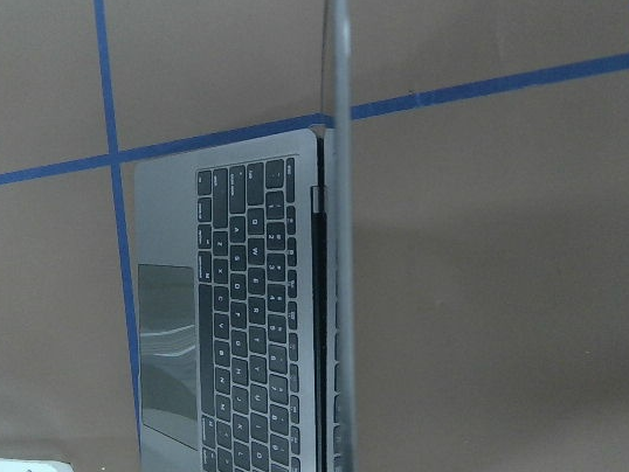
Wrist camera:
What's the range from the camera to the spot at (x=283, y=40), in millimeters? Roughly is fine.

413 mm

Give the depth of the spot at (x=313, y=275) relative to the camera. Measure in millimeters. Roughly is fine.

293 mm

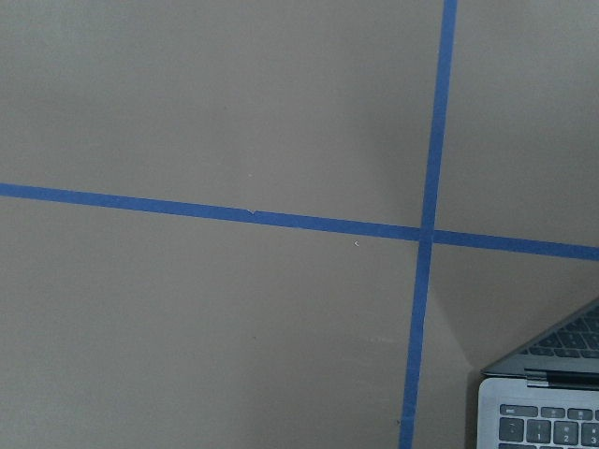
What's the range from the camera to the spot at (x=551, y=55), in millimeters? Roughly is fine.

326 mm

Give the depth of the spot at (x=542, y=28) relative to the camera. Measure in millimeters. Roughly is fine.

328 mm

